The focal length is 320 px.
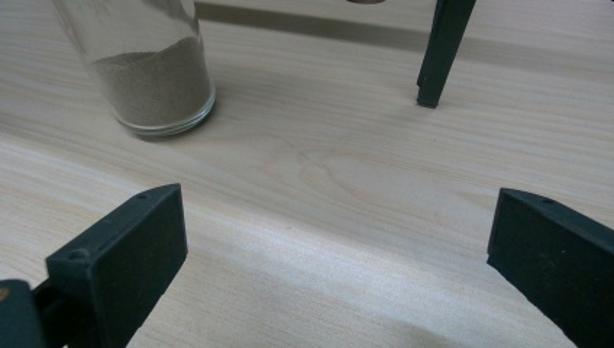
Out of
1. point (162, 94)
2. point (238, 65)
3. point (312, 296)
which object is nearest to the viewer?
point (312, 296)

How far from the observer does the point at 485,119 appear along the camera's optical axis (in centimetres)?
27.4

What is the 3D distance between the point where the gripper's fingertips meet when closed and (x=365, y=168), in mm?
128

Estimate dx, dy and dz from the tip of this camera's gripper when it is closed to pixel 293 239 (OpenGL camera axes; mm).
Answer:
(-17, -34, -82)

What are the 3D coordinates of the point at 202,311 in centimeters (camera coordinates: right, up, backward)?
(-5.5, -7.2, -16.5)

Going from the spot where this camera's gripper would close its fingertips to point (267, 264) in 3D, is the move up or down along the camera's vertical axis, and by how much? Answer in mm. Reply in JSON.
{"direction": "down", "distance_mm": 46}

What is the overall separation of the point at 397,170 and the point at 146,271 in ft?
0.64

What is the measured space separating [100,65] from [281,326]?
0.20 m

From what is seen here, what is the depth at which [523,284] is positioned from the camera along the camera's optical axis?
0.277 feet

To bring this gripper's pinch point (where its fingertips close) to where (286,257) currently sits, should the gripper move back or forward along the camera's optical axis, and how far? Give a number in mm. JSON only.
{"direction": "forward", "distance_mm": 74}

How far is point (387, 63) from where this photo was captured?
0.34 meters

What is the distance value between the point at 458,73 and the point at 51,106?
393 millimetres

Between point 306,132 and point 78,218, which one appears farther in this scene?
point 306,132

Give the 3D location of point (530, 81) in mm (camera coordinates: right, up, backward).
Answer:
(225, 92, -314)

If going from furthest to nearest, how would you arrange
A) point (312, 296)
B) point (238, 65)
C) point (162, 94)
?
point (238, 65), point (162, 94), point (312, 296)

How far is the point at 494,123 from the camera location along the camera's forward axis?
270mm

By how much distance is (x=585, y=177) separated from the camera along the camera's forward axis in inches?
9.00

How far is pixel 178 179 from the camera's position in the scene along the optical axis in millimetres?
228

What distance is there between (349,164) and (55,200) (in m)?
0.21

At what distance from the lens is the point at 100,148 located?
24.7cm

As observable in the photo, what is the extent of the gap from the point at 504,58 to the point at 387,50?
129 millimetres

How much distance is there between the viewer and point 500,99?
0.964 feet

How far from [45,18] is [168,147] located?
33.9 centimetres

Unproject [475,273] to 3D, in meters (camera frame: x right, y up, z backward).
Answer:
(0.097, -0.057, -0.180)

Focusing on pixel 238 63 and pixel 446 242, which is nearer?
pixel 446 242

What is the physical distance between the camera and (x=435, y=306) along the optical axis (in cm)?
16.7

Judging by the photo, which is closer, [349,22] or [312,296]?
[312,296]
